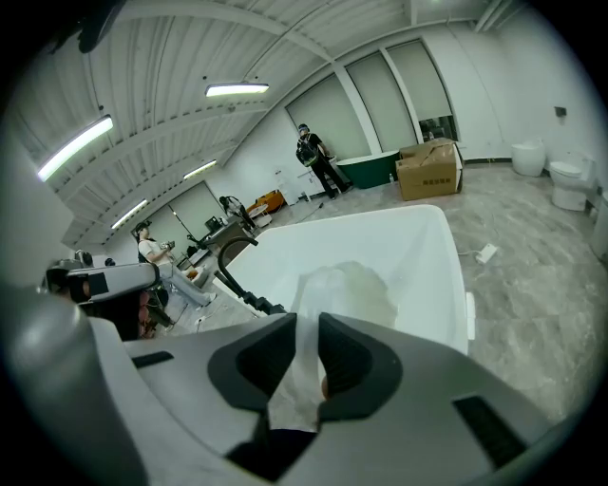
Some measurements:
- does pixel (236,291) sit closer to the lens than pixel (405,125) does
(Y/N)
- Y
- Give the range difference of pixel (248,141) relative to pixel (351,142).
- 3.6 feet
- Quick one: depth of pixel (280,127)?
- 10.5 feet
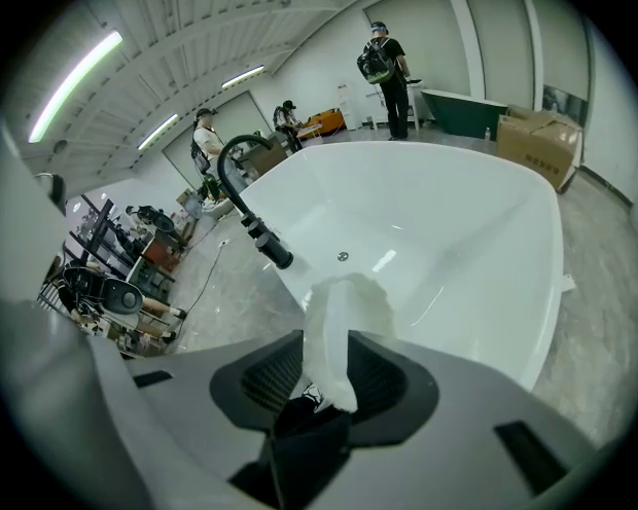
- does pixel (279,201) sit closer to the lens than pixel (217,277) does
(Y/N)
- Y
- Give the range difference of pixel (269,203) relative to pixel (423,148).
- 2.2 feet
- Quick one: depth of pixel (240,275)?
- 4.7 feet
